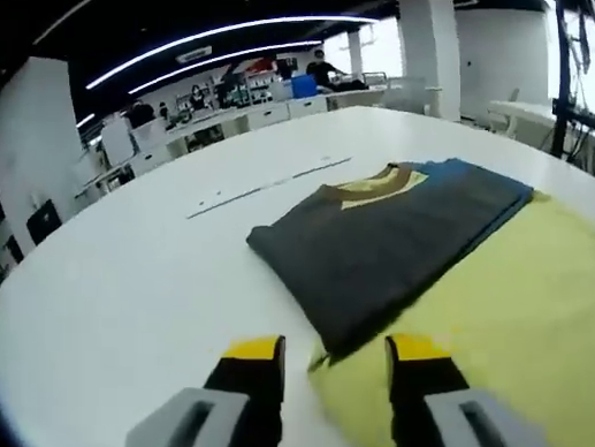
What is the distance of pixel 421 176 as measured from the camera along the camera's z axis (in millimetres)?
293

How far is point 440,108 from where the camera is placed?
10.441 feet

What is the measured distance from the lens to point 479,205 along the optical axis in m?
0.21

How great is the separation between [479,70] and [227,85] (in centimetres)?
515.2

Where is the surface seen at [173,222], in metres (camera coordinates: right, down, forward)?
(-0.195, -0.003, 0.345)

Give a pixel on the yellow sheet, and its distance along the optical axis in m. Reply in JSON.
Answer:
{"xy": [529, 322], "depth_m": 0.096}

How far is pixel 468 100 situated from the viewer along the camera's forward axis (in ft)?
11.22

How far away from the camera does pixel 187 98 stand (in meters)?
4.64

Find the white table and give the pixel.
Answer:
[104, 298]

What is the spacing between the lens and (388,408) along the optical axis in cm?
9.1

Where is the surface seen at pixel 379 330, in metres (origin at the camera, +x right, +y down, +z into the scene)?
(0.049, 0.066, 0.134)

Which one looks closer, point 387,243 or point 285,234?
point 387,243

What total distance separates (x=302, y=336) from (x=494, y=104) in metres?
2.31

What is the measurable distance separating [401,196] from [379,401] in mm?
220

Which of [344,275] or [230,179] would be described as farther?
[230,179]

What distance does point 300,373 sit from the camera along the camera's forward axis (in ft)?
0.41

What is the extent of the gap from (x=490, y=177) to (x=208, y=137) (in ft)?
14.72

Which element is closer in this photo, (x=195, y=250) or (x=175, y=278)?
(x=175, y=278)

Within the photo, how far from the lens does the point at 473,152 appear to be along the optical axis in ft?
1.18
